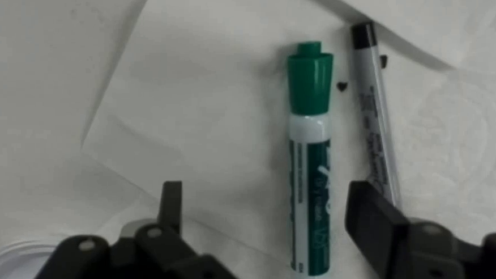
Question: How much length does the green cap located at (311, 82) have?
A: 4.1 centimeters
B: 2.9 centimeters
Answer: B

Question: Along the viewing direction, how far away is the slim black marker located at (373, 109)?
A: 17.6 centimeters
B: 30.0 centimeters
Answer: A

Question: Width across the green cap located at (311, 82), please.
Answer: 1.7 centimeters

